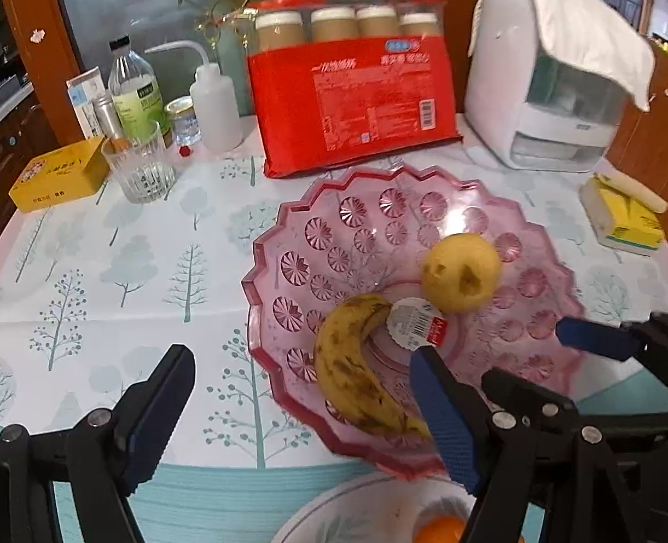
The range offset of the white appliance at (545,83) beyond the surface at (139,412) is 25.1 centimeters.
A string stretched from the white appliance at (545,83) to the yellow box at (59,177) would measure 69.2 centimeters.
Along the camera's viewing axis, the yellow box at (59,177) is 36.1 centimeters out.
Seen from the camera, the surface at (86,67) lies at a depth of 38.9 centimeters.
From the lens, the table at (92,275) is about 31.6 centimeters away.
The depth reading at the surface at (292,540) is 18.7 centimeters.
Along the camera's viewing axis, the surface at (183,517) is 18.8 centimeters out.
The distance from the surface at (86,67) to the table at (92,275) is 40.3 centimeters.
